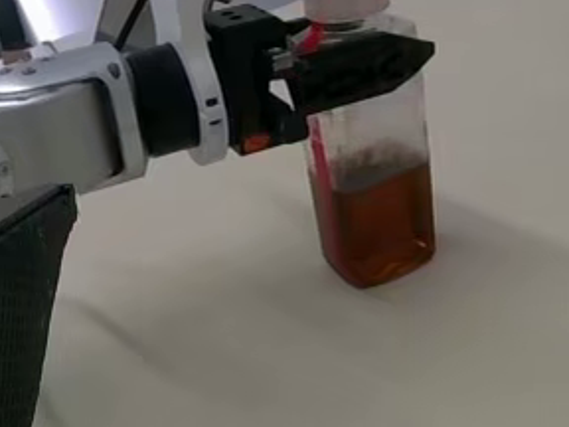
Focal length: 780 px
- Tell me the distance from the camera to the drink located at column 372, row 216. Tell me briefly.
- Around 384mm.
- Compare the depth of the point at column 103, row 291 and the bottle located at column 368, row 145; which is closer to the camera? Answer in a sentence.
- Pretty sure it's the bottle located at column 368, row 145.
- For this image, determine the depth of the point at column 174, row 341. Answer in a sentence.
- The point at column 174, row 341 sits about 392mm away.
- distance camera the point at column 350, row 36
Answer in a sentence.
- Its depth is about 336mm.
